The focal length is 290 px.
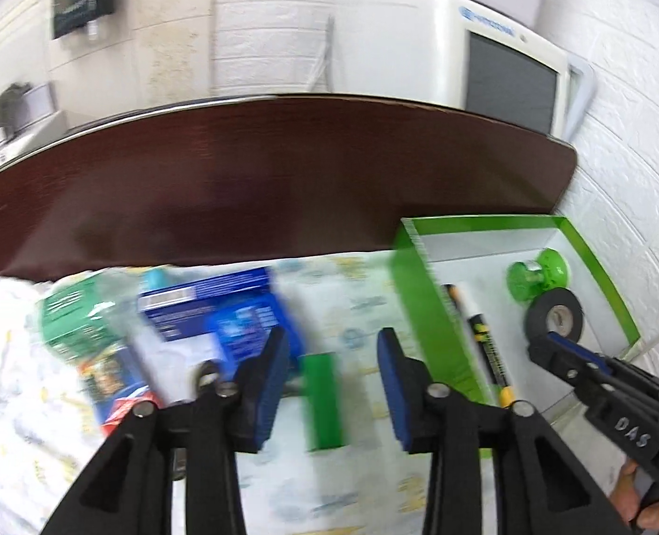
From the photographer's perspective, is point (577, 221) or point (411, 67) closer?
point (411, 67)

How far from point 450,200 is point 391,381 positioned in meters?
0.218

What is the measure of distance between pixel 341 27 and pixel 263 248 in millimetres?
457

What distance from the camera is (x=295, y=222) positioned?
24.1 cm

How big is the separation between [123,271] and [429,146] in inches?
11.39

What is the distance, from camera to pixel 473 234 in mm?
285

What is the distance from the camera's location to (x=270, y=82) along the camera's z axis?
1.923 ft

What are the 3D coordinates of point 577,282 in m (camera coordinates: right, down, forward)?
(0.347, 0.023, 0.291)

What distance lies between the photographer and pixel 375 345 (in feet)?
0.801

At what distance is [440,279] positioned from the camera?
0.294 m

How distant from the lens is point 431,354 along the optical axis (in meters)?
0.222

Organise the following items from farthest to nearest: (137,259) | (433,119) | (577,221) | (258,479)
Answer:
(577,221) → (137,259) → (433,119) → (258,479)

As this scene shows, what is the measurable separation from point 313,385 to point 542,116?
375 mm

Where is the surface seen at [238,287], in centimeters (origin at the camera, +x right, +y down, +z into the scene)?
(-6.7, 1.5, 20.3)

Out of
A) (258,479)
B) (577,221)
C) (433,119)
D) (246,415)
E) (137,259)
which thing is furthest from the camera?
(577,221)

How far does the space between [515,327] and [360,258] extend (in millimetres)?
189

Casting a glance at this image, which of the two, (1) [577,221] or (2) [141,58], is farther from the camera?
(2) [141,58]

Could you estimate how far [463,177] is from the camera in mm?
236

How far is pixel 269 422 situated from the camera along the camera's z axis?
0.250 ft

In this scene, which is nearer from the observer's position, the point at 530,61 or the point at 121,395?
the point at 121,395

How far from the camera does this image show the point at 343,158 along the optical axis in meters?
0.203

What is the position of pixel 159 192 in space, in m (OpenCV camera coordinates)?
(-0.131, -0.057, 0.189)

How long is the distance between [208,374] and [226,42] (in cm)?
67.6
